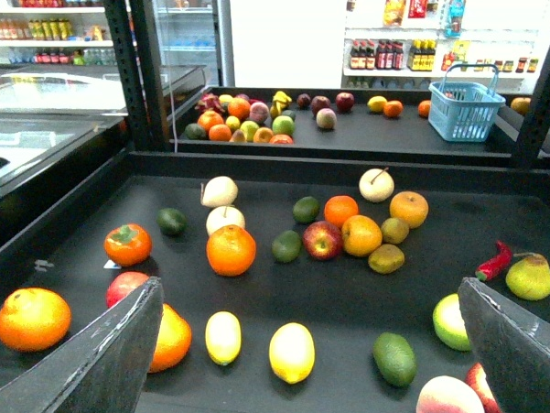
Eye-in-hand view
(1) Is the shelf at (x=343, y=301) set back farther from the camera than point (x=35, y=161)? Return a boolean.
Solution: false
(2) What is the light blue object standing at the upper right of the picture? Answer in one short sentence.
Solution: It is a plastic shopping basket with a handle.
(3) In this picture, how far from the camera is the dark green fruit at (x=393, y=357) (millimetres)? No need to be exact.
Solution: roughly 513 millimeters
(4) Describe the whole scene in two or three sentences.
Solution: Many kinds of fruit in orange, yellow, green, red and cream are spread over a black display surface, with two dark gripper fingers reaching in from the lower corners. Behind it, more fruit is piled on another black surface. Shelves of bottles and other packaged goods line the back, so it looks like a small grocery store.
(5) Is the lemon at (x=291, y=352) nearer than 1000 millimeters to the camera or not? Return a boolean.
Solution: true
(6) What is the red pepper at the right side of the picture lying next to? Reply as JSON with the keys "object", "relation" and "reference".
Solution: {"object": "red pepper", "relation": "next to", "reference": "yellow-green fruit"}
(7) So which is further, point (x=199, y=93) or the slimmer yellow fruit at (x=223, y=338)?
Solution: point (x=199, y=93)
